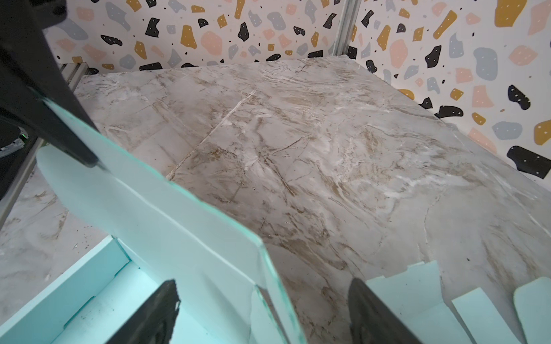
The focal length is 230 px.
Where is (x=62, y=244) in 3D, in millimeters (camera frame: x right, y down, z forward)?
(-224, 71, 228)

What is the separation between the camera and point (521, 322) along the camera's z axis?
230 millimetres

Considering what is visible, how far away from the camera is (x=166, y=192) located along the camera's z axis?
0.244 feet

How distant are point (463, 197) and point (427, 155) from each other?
84 millimetres

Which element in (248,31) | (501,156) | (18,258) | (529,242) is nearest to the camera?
(18,258)

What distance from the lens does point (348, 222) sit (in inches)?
11.26

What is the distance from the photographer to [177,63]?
1.964ft

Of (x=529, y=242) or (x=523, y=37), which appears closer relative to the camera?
(x=529, y=242)

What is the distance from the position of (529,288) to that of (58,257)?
466 mm

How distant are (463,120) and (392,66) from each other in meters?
0.214

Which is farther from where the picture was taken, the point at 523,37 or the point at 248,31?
the point at 248,31

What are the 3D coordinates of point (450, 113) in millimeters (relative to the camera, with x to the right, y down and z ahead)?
(370, -118, 500)

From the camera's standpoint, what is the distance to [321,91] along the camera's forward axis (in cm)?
52.0

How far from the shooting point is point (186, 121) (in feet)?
1.296

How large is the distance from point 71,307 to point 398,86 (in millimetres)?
709

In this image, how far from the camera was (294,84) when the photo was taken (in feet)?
1.752

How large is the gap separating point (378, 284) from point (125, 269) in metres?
0.235

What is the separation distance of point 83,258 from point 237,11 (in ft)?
2.013

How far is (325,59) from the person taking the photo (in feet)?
2.174

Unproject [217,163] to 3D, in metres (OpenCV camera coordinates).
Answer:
(-0.086, -0.011, 0.329)

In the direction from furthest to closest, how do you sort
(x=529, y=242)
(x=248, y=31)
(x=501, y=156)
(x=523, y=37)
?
(x=248, y=31), (x=501, y=156), (x=523, y=37), (x=529, y=242)

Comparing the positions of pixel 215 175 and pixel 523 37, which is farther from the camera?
pixel 523 37

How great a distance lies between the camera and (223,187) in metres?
0.301
